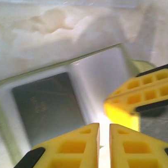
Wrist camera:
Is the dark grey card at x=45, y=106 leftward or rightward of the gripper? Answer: Left, that's it.
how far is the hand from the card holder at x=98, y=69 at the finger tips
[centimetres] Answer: About 11.0 cm from the card holder at x=98, y=69.
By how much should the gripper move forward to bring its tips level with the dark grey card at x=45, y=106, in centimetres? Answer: Something like 5.7 cm.
